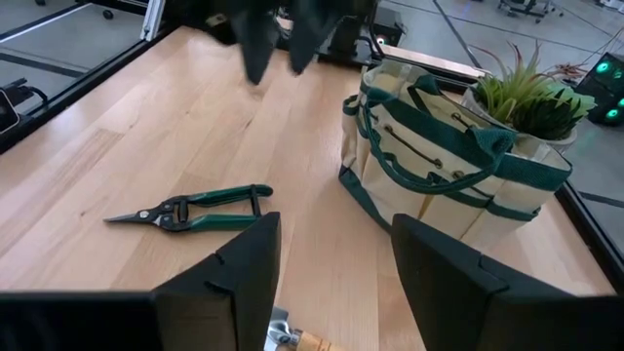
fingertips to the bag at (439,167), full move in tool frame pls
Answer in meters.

Right: 0.100 m; down: 0.033 m; forward: 0.162 m

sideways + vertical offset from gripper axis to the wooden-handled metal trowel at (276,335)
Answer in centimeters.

Left: 3.8 cm; down: 15.4 cm

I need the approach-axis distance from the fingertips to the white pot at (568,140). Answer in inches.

Approx. 9.3 in

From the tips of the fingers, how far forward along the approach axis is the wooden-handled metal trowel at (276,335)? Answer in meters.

Approx. 0.097 m

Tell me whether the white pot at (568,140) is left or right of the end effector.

Right

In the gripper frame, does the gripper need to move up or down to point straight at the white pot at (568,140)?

Down

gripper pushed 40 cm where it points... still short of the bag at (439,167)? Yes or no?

No

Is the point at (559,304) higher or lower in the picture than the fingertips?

Lower

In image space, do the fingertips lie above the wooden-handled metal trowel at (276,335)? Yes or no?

Yes

